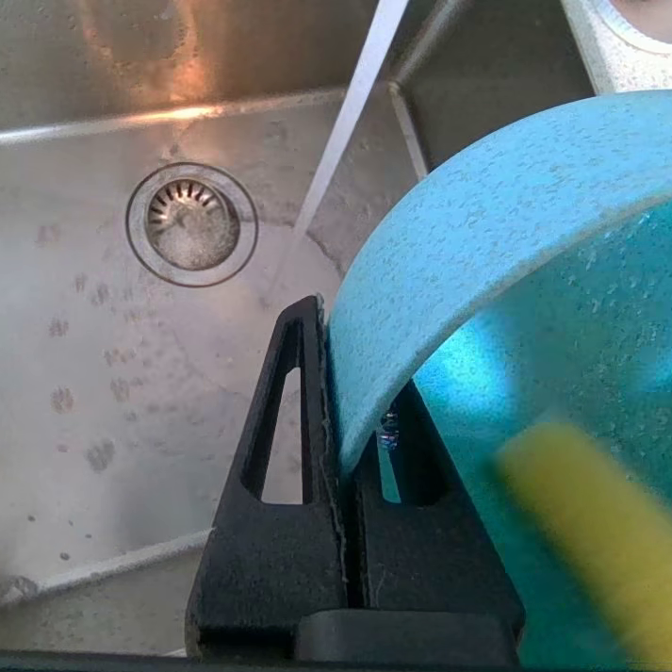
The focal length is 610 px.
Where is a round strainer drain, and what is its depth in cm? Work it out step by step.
Location: (190, 215)
Opposite edges: (126, 224), (255, 224)
Apparent size = 255 - 126 = 129 px
Real size ~ 11.2 cm
Distance from the camera = focal length * real size / apparent size = 610 * 11.2 / 129 = 53.0 cm
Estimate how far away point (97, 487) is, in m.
0.478
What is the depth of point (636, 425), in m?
0.168
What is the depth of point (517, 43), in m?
0.452
